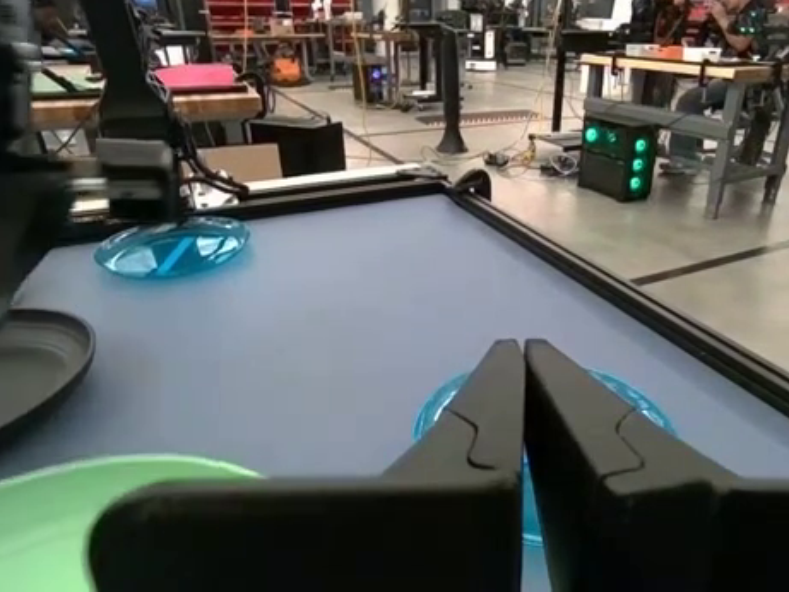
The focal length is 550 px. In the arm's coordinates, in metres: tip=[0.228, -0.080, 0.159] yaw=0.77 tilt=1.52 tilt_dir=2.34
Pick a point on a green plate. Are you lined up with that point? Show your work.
Green plate: at (4, 538)
Going straight down, the gripper lands: below the picture
Gap right in the picture: about -0.235 m
Gap up in the picture: about 0.100 m
Picture right, in the arm's axes = (cos(yaw), sin(yaw)) = (cos(0.77), sin(0.77)) = (0.718, 0.696)
Picture up, in the arm's axes = (-sin(yaw), cos(yaw)) = (-0.696, 0.718)
Move = gap right * picture right + gap up * picture up = -0.235 * (0.718, 0.696) + 0.100 * (-0.696, 0.718) = (-0.238, -0.092) m
Target = tip + move = (0.228, -0.080) + (-0.238, -0.092) = (-0.010, -0.172) m
Distance to move = sqrt((-0.238)^2 + (-0.092)^2) = 0.255 m
Lined up (within 0.02 m)? 0.255 >= 0.02, so no
